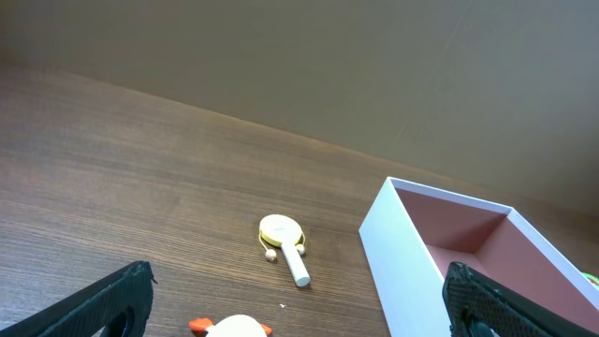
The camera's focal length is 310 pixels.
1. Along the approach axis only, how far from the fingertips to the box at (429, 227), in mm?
About 259 mm along the axis.
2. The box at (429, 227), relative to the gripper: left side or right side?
The box at (429, 227)? right.
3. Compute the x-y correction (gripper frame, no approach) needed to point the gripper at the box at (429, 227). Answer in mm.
The gripper should go 171 mm right and 177 mm down.
